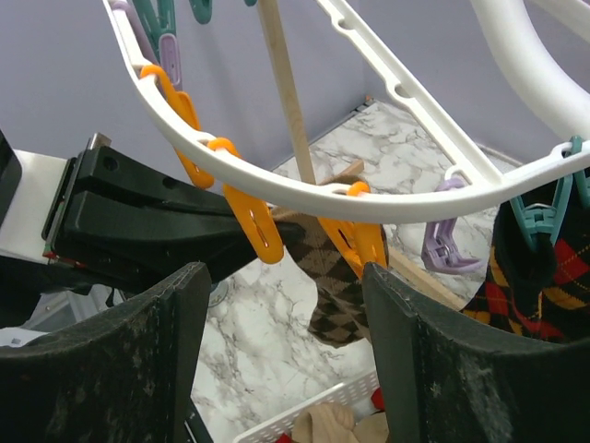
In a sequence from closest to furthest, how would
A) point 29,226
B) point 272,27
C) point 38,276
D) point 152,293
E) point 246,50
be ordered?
1. point 152,293
2. point 29,226
3. point 38,276
4. point 272,27
5. point 246,50

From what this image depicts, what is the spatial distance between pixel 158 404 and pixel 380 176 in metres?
0.697

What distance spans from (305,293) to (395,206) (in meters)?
0.487

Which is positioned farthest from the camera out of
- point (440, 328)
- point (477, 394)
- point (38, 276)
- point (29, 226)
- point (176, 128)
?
point (38, 276)

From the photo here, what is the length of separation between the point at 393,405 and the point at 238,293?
0.561 m

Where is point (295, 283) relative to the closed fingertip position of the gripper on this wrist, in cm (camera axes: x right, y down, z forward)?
(0.2, 8.4, 48.1)

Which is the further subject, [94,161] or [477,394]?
[94,161]

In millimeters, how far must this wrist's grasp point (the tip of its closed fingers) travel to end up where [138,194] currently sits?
97

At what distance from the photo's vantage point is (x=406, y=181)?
723 mm

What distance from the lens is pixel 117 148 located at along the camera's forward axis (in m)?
0.634

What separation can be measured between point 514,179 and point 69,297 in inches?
31.25

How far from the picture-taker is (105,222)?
17.6cm

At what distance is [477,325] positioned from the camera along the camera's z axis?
0.081m

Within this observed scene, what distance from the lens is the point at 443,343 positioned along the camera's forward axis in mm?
67

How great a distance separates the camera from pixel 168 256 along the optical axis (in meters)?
0.208

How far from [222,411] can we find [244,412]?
34mm

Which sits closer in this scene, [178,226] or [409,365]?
[409,365]

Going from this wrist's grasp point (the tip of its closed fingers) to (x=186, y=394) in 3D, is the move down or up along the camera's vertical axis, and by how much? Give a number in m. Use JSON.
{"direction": "down", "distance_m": 0.037}

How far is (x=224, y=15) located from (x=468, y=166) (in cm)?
60.8

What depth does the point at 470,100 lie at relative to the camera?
71.5cm

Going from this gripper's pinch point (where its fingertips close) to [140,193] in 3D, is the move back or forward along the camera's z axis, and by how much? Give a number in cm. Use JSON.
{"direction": "forward", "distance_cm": 4.3}

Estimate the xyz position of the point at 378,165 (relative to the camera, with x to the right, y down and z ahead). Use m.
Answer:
(0.171, -0.124, 0.766)

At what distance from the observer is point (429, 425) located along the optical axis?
2.90 inches

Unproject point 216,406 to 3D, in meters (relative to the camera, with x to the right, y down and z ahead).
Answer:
(-0.121, 0.269, 0.530)

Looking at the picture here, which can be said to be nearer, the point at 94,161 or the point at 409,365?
the point at 409,365

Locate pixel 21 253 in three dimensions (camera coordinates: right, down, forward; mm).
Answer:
(-132, 14, 171)

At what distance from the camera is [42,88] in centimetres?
52.2
